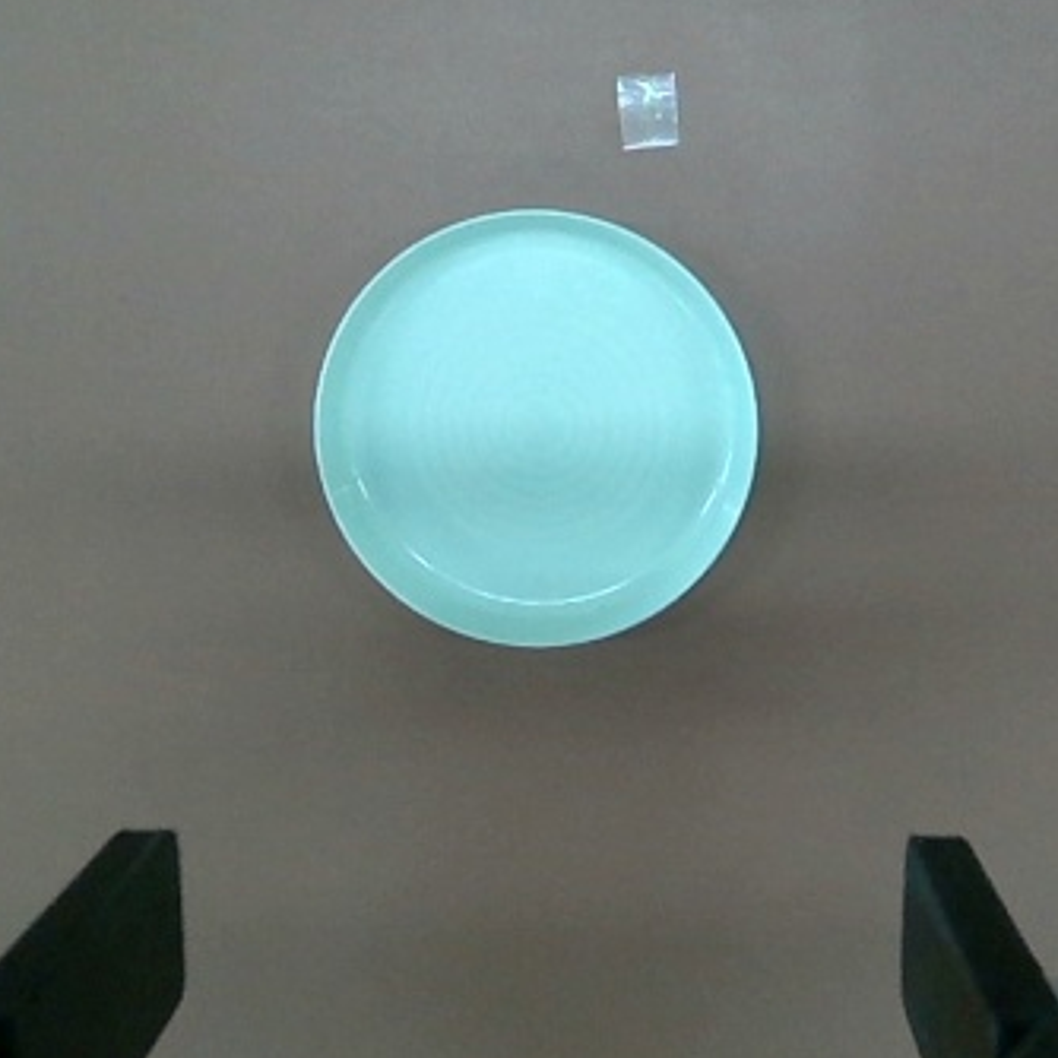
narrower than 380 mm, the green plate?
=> yes
